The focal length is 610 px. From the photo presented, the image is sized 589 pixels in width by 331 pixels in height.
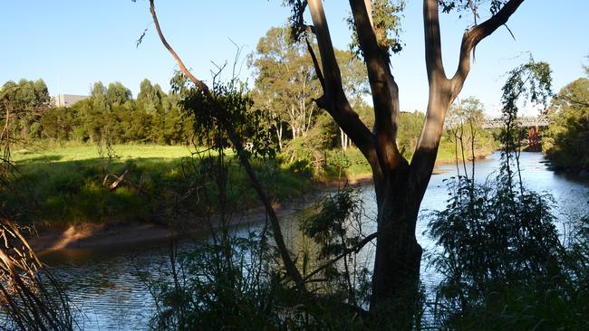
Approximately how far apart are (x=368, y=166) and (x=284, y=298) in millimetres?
24952

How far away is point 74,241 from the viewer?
14.0m

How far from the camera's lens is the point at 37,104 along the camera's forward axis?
4.06m

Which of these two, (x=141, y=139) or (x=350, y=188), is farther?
(x=141, y=139)

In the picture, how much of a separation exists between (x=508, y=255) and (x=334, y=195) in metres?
1.79

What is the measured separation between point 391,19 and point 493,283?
3605 millimetres

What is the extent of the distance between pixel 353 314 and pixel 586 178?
24423 millimetres

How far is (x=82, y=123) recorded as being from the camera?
27.8m

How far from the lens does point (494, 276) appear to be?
4.70 metres

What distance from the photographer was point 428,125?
559 cm

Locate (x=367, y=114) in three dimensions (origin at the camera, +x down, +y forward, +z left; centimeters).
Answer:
(-281, 3372, -400)

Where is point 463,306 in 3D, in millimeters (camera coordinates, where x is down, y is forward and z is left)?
(838, 3654, -1005)

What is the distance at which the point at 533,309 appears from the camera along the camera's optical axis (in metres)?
2.70

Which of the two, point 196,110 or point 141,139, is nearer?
point 196,110

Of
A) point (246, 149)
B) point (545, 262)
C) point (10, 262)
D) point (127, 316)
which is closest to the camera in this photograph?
point (10, 262)

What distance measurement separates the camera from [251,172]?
16.4 ft

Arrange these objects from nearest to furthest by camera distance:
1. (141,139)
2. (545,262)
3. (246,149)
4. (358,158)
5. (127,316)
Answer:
(545,262), (246,149), (127,316), (358,158), (141,139)

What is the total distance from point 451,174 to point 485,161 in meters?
14.3

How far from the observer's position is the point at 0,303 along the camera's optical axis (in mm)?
3271

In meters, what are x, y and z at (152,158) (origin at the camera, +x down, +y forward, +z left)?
(-0.23, 20.91, 4.83)

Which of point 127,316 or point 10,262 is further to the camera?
point 127,316

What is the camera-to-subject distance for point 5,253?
10.7ft

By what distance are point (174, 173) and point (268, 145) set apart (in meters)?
11.1
